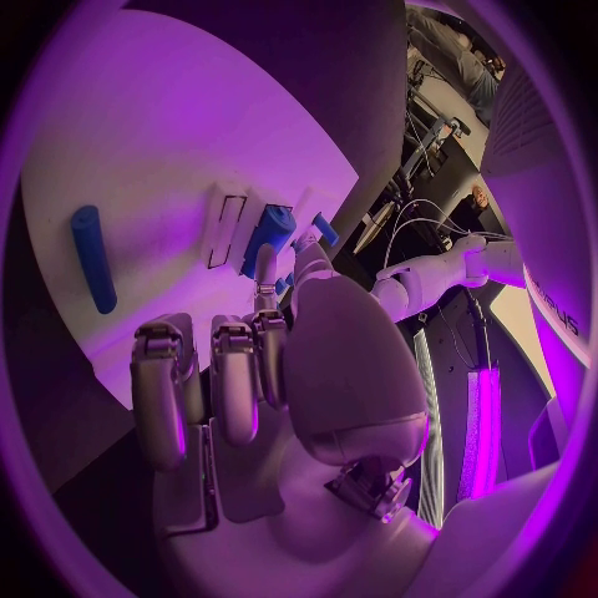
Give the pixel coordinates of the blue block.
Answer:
[268, 238]

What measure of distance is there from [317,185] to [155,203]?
0.577 ft

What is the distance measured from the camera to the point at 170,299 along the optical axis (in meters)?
0.124

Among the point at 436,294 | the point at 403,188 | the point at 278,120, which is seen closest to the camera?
the point at 278,120

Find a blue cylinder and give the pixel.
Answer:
[94, 256]

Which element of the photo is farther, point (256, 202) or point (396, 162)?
point (396, 162)

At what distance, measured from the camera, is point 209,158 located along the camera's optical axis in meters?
0.078

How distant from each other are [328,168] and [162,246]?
18.8cm

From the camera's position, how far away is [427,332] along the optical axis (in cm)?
230.4

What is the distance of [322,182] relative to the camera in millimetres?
195

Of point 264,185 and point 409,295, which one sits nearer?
point 264,185

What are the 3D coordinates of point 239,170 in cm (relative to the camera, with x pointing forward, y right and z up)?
(10.0, -3.8, 7.2)

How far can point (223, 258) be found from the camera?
5.28 inches

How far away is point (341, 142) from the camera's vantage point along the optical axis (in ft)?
0.544

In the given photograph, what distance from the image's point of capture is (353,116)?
142 millimetres

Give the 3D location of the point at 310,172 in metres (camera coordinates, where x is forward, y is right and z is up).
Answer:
(0.162, 0.017, 0.110)

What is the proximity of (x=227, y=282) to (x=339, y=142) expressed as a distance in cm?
18.9

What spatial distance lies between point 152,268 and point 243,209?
2.93 inches

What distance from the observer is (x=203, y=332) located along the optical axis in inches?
8.55
